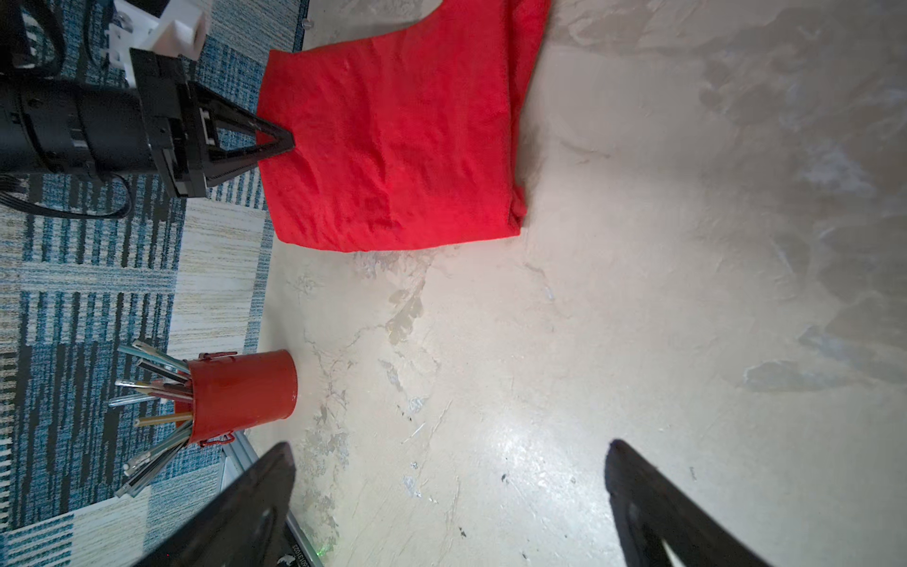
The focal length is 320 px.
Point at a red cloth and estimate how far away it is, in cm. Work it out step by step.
Pixel: (398, 109)
Endpoints: (403, 30), (410, 249)
Apparent size = sqrt((410 - 403)^2 + (249 - 30)^2) = 219 px
Actual size ≈ 19.1 cm
Depth = focal length * actual size / apparent size = 320 * 19.1 / 219 = 27.9 cm
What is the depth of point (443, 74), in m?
0.263
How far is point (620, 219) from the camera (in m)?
0.196
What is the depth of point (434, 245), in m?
0.284
